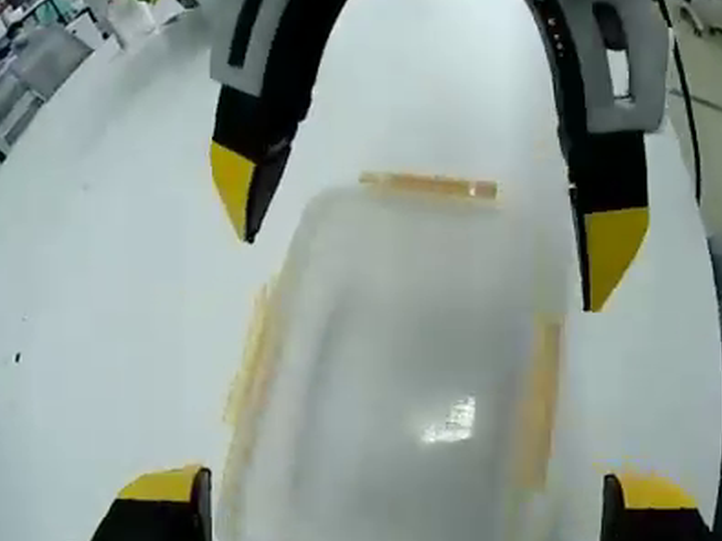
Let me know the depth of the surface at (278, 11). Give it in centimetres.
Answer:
8.7 cm.
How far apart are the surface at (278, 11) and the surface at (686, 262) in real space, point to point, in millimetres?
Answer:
268 mm.
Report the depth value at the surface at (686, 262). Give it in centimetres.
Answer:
19.1 cm.
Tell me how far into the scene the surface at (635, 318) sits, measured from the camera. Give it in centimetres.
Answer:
18.4 cm.
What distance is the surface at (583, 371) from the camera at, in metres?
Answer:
0.178 m.
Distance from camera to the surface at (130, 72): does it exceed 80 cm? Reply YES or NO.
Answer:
NO.
